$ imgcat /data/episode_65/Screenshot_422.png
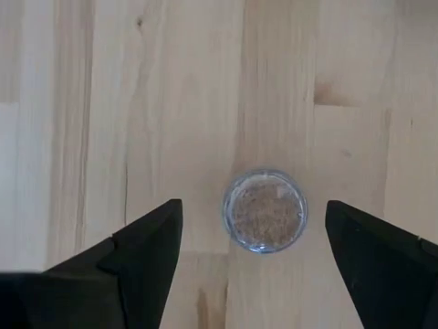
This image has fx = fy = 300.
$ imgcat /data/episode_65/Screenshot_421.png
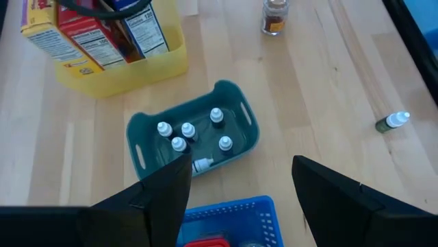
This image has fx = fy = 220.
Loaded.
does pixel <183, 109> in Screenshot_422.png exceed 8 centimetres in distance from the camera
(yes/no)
Yes
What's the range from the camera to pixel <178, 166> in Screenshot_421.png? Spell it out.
Nine centimetres
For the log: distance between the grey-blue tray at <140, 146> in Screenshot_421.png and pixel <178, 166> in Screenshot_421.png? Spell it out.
Twenty-two centimetres
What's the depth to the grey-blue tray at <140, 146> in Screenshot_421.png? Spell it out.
Twenty-nine centimetres
